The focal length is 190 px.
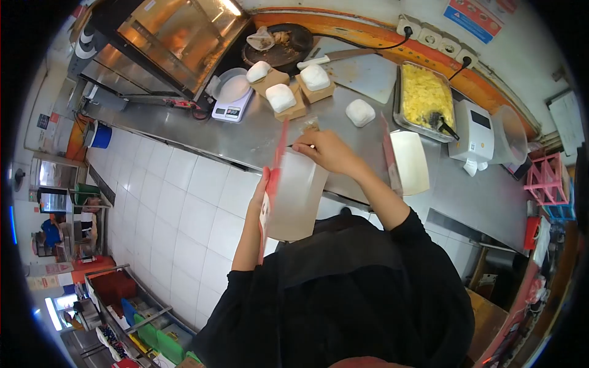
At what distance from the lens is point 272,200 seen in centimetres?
41.2

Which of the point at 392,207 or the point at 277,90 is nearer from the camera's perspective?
the point at 392,207

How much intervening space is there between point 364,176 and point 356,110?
31.9 cm

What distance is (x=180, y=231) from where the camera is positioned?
1617mm

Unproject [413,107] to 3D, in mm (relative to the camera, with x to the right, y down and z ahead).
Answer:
(377, -277, 508)

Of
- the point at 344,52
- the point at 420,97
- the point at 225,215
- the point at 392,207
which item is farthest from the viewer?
the point at 225,215

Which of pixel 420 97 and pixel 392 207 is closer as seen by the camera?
pixel 392 207

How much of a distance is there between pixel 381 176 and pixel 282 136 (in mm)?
371

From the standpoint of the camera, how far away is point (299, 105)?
1.799ft

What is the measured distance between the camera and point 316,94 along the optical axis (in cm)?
56.3

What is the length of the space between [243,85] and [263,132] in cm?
20.6

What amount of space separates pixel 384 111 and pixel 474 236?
1305 millimetres

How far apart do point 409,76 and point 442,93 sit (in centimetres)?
13.8

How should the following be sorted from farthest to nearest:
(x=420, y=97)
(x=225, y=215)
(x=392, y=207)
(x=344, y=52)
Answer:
(x=225, y=215), (x=344, y=52), (x=420, y=97), (x=392, y=207)

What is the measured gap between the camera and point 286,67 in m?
0.599

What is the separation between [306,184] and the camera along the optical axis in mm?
434

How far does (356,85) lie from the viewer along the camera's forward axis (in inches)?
23.00

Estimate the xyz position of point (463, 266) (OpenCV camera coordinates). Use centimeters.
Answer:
(137.7, 65.7, 105.8)

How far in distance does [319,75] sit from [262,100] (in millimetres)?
264

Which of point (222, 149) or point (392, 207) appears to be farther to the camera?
point (222, 149)

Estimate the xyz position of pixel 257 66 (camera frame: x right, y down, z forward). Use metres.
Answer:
(-0.150, -0.422, 0.536)

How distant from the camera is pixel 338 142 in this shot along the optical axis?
31.7 cm

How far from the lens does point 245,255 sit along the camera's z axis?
0.421 m
